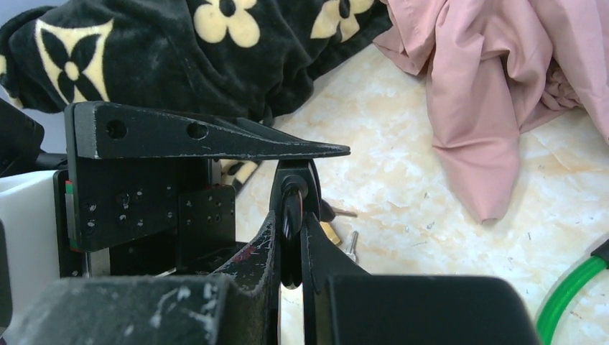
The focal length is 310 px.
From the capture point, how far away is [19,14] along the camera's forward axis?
42.4cm

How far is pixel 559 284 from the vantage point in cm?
27.0

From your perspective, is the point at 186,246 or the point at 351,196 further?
the point at 351,196

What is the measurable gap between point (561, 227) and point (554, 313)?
0.09 meters

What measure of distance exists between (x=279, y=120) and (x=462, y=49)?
0.30 meters

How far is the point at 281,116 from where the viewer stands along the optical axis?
525 millimetres

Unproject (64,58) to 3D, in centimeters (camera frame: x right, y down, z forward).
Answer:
(-30.6, -14.8, 39.2)

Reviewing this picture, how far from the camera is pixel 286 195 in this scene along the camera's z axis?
145mm

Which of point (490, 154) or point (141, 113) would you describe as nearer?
point (141, 113)

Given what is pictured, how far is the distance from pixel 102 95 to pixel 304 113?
28.4 centimetres

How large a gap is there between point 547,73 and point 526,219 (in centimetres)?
16.6

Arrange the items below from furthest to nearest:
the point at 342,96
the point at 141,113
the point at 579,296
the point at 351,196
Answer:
the point at 342,96
the point at 351,196
the point at 579,296
the point at 141,113

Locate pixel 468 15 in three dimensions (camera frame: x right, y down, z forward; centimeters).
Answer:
(15.7, -15.3, 29.5)

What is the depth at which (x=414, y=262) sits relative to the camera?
328 millimetres

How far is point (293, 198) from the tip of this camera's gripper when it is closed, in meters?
0.01

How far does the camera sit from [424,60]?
1.224ft

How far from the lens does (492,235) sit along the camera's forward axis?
316 mm

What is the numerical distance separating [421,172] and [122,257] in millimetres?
330

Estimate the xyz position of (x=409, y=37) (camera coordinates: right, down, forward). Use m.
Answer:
(0.118, -0.154, 0.346)

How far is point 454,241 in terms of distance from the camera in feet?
1.07

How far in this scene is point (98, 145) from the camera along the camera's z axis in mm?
115

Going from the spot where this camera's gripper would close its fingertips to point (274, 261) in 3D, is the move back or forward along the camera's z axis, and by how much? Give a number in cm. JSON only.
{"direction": "back", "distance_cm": 6.2}

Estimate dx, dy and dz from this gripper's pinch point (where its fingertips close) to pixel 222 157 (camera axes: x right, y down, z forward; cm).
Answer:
(-3.5, -2.9, -0.1)

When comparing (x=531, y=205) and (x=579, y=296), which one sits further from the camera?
(x=531, y=205)

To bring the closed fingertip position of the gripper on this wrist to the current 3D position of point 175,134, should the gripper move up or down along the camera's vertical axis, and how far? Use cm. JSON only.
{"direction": "up", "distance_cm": 3.8}

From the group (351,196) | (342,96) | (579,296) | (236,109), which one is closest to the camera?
(579,296)

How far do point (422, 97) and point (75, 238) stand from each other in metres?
0.43
